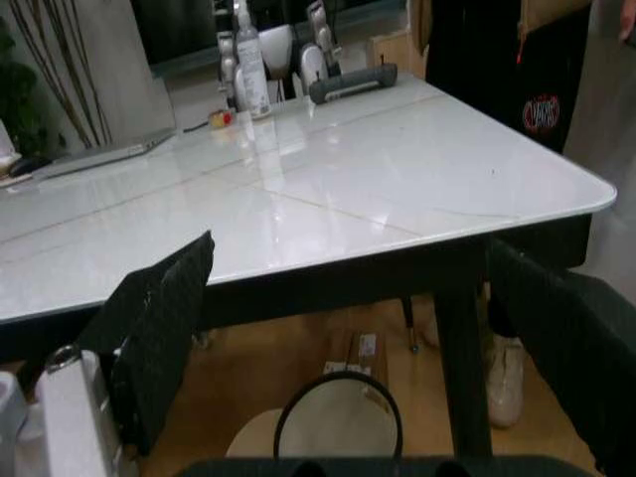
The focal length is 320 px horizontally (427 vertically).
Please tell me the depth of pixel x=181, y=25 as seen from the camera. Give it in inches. ~90.1in
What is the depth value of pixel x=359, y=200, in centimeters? ~32.0cm
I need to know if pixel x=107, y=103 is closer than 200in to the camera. yes
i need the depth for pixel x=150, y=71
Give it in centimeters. ~239.7cm
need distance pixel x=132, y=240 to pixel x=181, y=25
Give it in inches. ~92.2in
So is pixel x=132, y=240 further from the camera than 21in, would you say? no
